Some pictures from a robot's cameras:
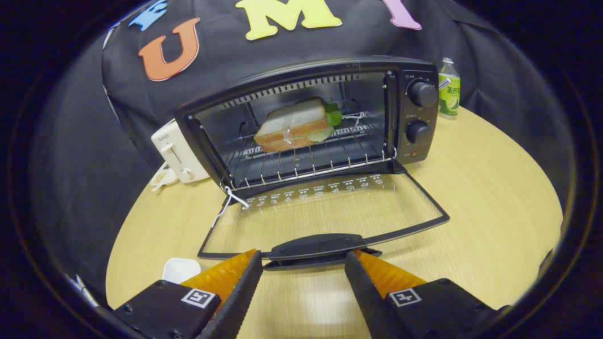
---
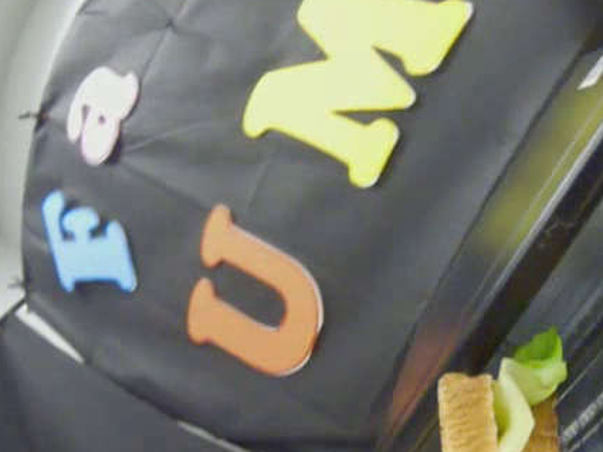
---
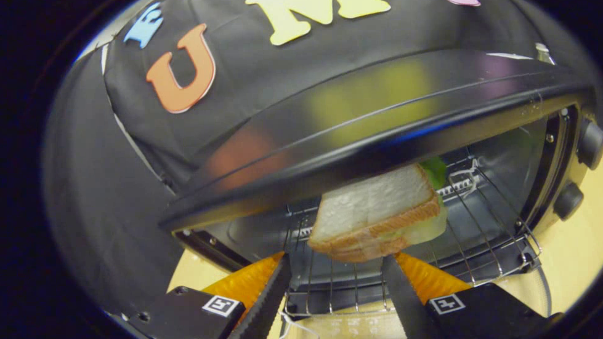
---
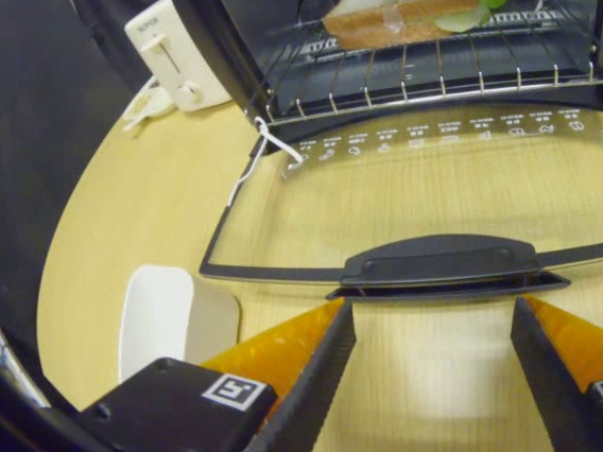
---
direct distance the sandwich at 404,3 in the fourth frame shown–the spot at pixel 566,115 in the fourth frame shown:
0.144 m
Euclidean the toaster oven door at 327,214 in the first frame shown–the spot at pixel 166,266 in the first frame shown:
0.228 m
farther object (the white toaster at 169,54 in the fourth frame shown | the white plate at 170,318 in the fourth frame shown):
the white toaster
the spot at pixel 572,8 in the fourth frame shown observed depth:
0.140 m
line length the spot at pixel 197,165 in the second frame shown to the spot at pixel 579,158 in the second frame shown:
0.852 m
